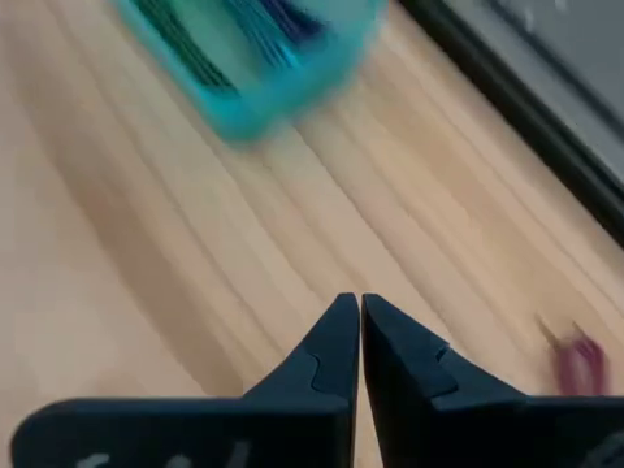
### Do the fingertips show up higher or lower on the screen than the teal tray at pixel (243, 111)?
lower

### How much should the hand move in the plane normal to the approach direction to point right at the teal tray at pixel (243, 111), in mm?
58 millimeters to the left; 37 millimeters up

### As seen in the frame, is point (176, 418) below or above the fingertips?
below

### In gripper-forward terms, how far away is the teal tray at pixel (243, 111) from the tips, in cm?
16.9 centimeters

